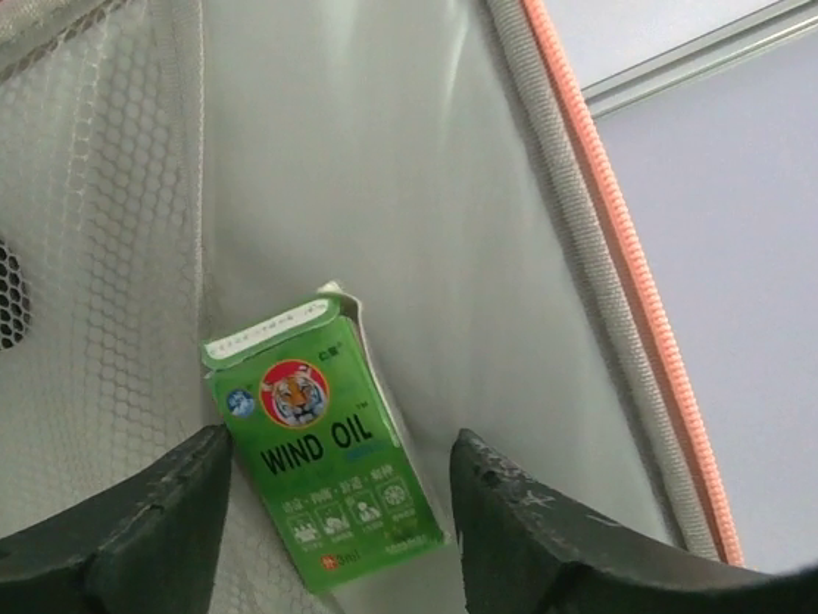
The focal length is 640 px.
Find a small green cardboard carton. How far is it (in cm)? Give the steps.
Pixel: (312, 420)
Opposite edges: (274, 318), (372, 570)
Size in pixels = √((372 - 274)² + (570 - 318)²) = 270 px
Actual size ≈ 6.3 cm
Distance = focal length · actual size / size in pixels = 640 · 6.3 / 270 = 14.9 cm
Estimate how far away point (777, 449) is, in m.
0.625
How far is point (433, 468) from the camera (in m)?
0.159
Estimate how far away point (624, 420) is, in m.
0.134
